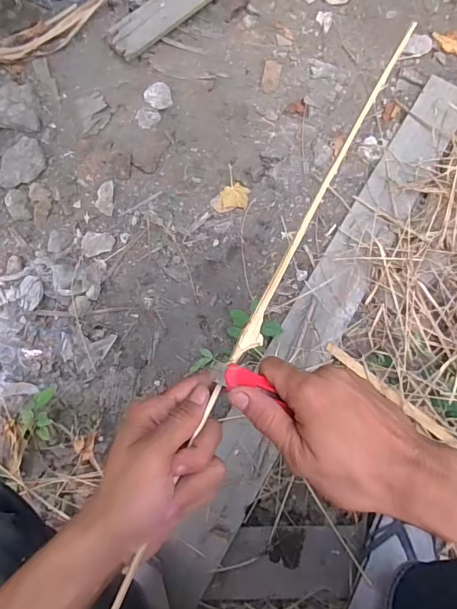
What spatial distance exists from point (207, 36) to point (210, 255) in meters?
0.534

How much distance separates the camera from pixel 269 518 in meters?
0.729

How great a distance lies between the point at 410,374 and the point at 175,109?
28.79 inches

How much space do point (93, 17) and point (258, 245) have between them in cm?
66.8

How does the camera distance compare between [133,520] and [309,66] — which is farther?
[309,66]

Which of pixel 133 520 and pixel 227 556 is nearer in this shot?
pixel 133 520

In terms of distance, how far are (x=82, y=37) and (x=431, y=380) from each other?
3.446 ft

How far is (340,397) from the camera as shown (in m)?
0.293

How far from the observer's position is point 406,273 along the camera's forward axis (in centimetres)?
81.1

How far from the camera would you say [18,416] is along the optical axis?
777mm

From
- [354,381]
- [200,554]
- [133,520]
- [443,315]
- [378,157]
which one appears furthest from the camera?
[378,157]

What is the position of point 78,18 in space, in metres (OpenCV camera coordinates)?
(-0.355, -0.675, 0.944)

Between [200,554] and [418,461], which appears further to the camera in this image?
[200,554]

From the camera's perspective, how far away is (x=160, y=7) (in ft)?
3.033

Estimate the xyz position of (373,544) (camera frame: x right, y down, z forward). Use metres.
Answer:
(0.211, 0.350, 0.661)

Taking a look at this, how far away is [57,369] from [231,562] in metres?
0.450

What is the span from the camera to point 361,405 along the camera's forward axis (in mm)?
296

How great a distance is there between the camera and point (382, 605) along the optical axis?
1.923 feet

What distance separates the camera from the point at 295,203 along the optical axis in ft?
2.989

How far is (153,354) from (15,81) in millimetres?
692

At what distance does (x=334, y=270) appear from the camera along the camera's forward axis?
2.790ft

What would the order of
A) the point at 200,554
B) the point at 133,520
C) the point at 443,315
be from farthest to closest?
the point at 443,315
the point at 200,554
the point at 133,520

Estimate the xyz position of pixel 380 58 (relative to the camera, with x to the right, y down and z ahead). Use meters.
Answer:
(0.351, -0.569, 0.965)
